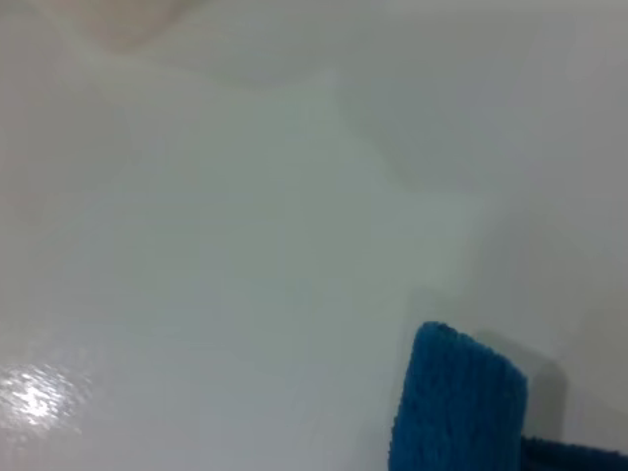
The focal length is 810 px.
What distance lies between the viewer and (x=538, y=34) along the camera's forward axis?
0.26m

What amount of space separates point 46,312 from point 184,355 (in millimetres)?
56

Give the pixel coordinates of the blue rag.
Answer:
[453,464]

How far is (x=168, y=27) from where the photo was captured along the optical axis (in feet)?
1.02

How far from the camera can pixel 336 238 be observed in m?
0.25

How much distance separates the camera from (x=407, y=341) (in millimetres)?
231

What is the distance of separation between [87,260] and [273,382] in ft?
0.28

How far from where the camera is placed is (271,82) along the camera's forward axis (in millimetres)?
284

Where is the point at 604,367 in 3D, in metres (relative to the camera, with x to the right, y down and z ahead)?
(0.075, 0.034, 0.213)

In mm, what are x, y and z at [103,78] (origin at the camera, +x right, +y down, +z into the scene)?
(-80, -60, 309)

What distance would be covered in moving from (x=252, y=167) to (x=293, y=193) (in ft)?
0.06

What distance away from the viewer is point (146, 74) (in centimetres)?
30.3

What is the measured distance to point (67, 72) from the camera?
1.038ft

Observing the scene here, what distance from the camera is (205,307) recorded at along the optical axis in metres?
0.26

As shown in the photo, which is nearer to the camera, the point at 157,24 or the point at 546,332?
the point at 546,332

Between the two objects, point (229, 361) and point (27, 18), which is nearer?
point (229, 361)

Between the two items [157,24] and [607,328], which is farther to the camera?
[157,24]
